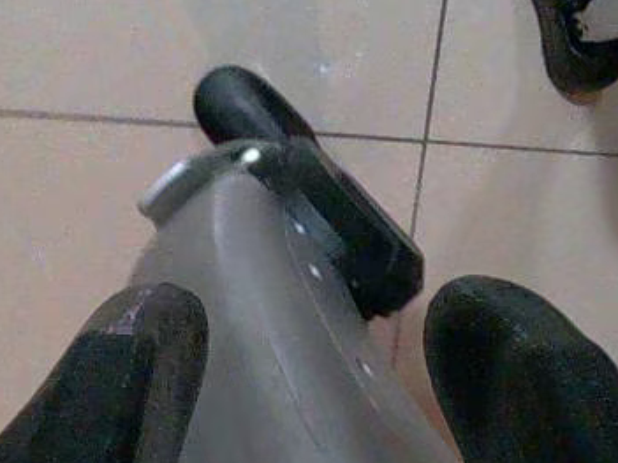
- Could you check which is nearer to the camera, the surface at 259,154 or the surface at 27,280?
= surface at 259,154
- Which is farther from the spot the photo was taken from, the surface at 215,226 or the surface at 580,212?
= surface at 580,212
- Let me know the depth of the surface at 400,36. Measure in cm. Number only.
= 58.0
